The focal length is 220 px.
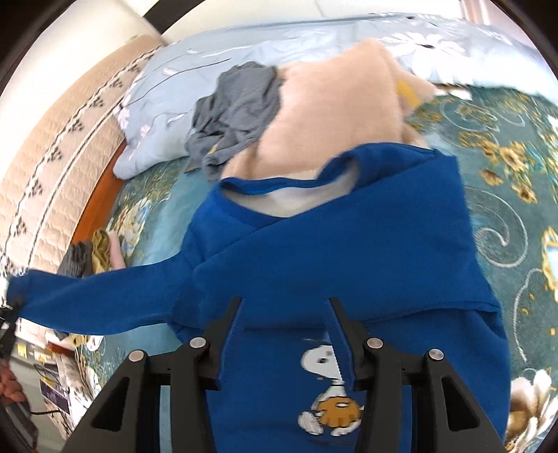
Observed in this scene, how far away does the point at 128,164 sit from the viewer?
2.126ft

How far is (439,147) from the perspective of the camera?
0.651 ft

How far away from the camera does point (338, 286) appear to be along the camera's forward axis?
17.2cm

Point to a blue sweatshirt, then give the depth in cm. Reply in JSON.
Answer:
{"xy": [348, 261], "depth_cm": 17.5}

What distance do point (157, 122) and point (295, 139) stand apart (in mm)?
644

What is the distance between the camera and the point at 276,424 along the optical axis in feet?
0.509

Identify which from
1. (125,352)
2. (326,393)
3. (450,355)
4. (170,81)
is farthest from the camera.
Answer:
(170,81)

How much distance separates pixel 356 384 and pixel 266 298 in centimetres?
14.4

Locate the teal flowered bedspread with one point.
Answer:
(505,181)

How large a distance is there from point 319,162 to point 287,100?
0.127m

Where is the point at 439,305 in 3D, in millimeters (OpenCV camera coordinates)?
(123, 47, 129)

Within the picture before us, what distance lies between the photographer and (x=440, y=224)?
0.149 m

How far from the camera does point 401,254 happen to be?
0.155 metres

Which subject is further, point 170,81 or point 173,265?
point 170,81

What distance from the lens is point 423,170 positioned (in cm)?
16.5

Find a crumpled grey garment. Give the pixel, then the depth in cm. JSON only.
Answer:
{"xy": [236, 115], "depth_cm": 31.5}

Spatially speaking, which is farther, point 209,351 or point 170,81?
point 170,81

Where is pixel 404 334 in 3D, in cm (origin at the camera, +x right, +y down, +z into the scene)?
(9.9, 7.2, 14.1)

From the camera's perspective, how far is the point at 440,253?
14.3cm

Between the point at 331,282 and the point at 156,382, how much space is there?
149mm
